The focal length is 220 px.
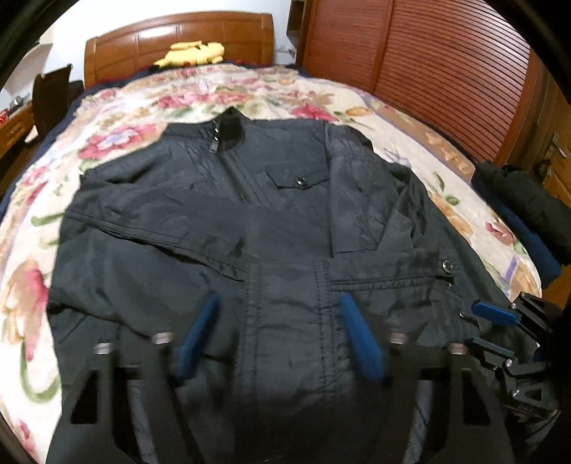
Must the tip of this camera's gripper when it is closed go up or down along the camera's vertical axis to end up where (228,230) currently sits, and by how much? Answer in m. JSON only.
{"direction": "up", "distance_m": 0.043}

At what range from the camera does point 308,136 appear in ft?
1.114

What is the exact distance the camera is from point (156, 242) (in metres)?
0.170

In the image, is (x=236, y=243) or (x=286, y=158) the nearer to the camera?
(x=236, y=243)

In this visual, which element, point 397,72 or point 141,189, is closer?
point 141,189

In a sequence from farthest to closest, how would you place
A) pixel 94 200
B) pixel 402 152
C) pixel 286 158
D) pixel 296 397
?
pixel 402 152 > pixel 286 158 > pixel 94 200 > pixel 296 397

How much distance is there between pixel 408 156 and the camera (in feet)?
1.362

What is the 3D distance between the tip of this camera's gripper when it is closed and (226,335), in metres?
0.047

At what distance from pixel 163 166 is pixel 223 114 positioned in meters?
0.149

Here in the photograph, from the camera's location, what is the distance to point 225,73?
89.2cm

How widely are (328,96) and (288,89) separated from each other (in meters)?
0.159

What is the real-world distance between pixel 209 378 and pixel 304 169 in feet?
0.865

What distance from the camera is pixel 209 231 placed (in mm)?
189

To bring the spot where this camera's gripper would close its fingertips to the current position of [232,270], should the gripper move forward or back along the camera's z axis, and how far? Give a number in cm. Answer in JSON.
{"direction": "forward", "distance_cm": 4.0}

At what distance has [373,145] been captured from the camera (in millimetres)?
424

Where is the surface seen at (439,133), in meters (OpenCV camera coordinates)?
(0.537, -0.363, 0.542)

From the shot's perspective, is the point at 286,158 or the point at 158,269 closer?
the point at 158,269

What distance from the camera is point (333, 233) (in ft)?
0.667

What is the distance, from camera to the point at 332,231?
0.207 m

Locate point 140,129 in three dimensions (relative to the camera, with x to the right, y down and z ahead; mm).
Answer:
(-333, -263, 398)

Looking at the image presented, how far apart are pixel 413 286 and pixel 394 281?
18 millimetres

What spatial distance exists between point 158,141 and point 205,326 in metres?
0.361

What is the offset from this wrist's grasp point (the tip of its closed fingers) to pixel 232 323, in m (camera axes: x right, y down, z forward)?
(-0.033, 0.023, 0.012)

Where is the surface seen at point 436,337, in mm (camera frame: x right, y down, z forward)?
(129, 80, 138)

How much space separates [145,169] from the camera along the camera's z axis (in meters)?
0.260

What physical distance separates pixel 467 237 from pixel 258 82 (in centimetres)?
91.9

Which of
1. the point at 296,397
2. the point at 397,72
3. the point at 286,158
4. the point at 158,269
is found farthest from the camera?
the point at 397,72
